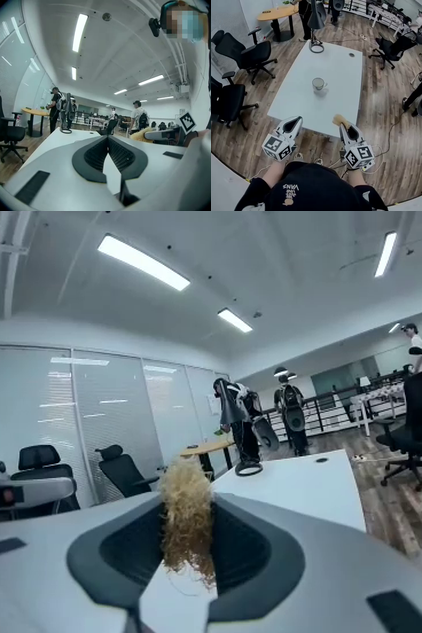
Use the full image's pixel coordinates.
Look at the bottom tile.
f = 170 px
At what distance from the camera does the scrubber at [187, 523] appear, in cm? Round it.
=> 9 cm
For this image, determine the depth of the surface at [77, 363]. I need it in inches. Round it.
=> 73 in
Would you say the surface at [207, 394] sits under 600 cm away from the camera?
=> yes
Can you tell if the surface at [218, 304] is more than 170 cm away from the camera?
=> yes
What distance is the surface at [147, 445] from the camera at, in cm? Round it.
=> 245 cm
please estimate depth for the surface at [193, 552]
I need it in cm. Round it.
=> 9 cm
